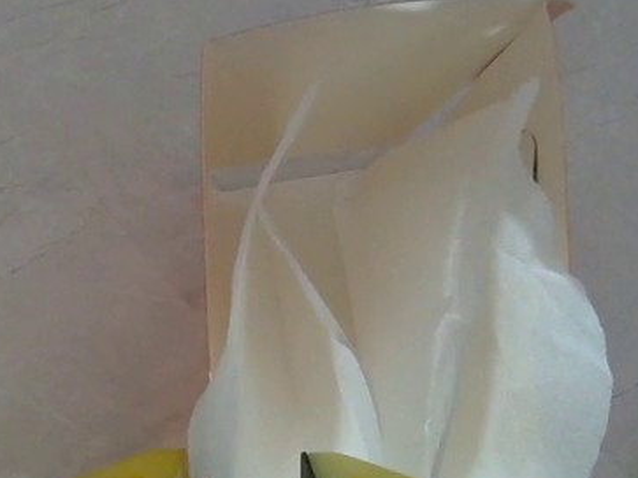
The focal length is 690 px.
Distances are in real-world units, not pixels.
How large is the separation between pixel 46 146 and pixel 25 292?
0.042 meters

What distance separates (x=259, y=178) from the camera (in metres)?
0.198

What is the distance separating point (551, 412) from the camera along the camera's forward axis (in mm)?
96

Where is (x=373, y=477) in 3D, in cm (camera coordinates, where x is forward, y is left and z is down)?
(8.3, -0.6, 2.8)

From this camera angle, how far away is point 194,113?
201 mm

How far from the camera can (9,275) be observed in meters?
0.187

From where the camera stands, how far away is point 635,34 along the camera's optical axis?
0.744ft

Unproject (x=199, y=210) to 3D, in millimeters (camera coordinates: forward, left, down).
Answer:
(198, 35, -8)

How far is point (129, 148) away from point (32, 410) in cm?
7.9

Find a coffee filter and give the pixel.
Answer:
[405,327]

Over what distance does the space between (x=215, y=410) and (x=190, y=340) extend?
10.6cm

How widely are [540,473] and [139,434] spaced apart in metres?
0.122

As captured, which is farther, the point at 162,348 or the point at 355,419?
the point at 162,348

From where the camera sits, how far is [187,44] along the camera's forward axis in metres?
0.202

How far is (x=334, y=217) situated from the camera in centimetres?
20.3

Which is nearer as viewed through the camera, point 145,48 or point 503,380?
point 503,380

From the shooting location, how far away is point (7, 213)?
0.188m
